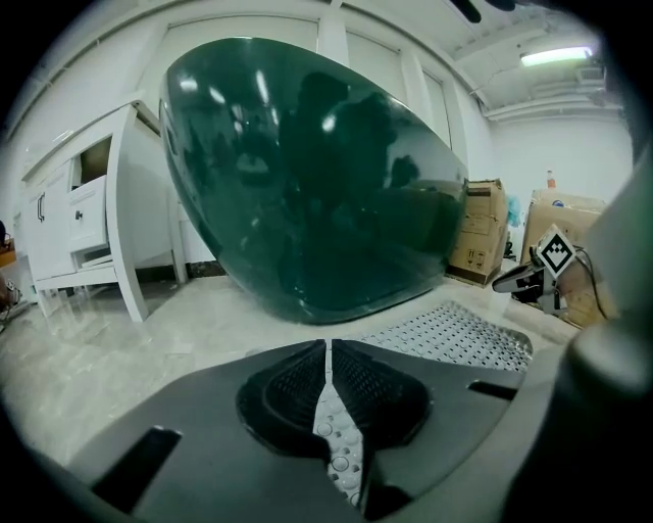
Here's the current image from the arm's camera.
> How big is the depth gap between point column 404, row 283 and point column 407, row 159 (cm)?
18.3 cm
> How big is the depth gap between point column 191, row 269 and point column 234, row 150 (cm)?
54.8 cm
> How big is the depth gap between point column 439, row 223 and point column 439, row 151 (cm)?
11.3 cm
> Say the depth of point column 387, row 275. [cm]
40.2 cm
